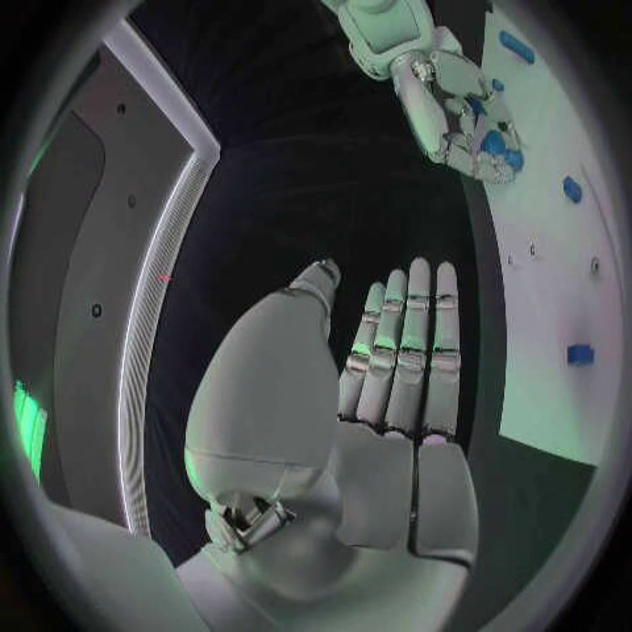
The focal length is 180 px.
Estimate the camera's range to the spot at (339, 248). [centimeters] 58.6 centimeters
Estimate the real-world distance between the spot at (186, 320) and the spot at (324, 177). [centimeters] 81.8 centimeters
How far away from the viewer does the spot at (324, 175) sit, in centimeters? 66.5 centimeters
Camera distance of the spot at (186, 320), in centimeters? 73.4 centimeters
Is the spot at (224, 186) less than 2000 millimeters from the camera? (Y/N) Y
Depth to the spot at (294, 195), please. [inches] 27.1 inches
